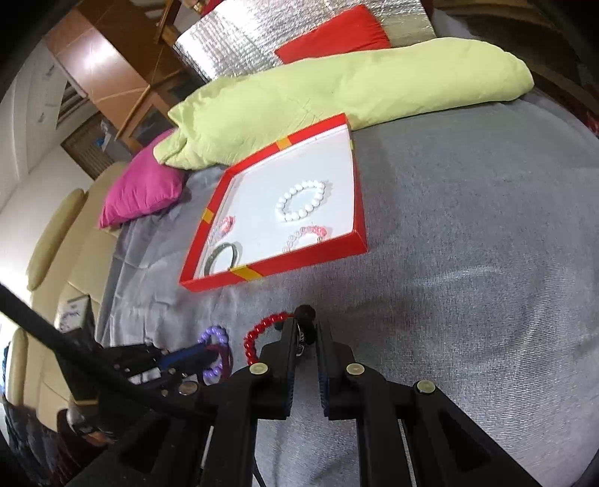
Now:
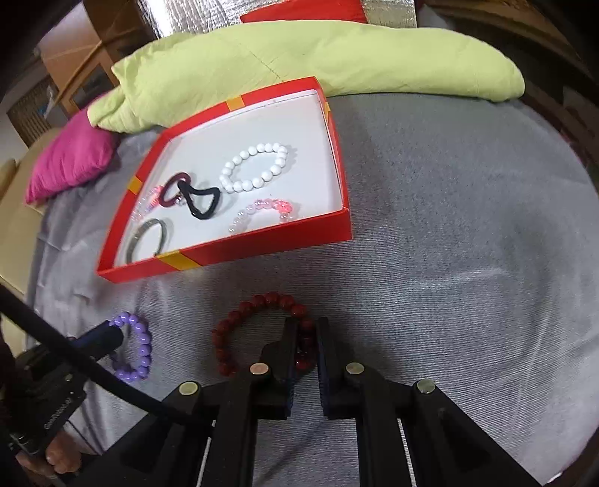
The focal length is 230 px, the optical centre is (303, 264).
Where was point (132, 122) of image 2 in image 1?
[197, 161]
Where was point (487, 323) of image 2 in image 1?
[473, 313]
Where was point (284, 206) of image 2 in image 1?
[320, 231]
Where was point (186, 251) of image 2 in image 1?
[252, 265]
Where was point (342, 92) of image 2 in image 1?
[370, 123]
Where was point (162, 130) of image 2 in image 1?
[225, 167]
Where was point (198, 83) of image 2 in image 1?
[249, 127]
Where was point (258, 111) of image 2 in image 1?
[303, 149]
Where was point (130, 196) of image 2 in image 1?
[204, 225]
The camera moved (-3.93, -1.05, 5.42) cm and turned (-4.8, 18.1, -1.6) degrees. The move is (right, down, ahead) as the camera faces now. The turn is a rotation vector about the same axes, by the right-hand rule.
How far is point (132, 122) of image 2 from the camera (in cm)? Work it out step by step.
In image 1: (197, 161)
Lens distortion: too large to triangulate
Estimated depth ≈ 30.2 cm
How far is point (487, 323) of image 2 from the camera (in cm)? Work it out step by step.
In image 1: (473, 313)
Lens distortion: too large to triangulate
Estimated depth ≈ 10.2 cm
